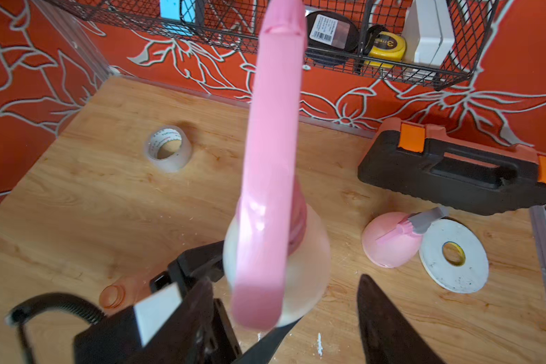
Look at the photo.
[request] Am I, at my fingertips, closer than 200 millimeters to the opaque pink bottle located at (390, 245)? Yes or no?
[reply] no
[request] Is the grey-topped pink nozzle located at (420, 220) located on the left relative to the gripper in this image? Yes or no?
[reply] no
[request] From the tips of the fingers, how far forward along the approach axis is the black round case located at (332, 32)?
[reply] 0.298 meters
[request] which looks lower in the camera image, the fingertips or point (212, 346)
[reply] point (212, 346)
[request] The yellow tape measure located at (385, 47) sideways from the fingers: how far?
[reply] right 0.125 meters
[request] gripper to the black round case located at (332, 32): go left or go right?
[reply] right
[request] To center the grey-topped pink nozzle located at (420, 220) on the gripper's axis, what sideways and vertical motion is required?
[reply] right 0.168 meters / down 0.114 meters
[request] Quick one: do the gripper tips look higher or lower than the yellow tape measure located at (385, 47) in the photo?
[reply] lower
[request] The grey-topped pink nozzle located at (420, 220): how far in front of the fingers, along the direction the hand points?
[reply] 0.170 meters
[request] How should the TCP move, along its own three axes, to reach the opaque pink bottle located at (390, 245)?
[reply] right 0.153 meters / down 0.180 meters / forward 0.196 meters
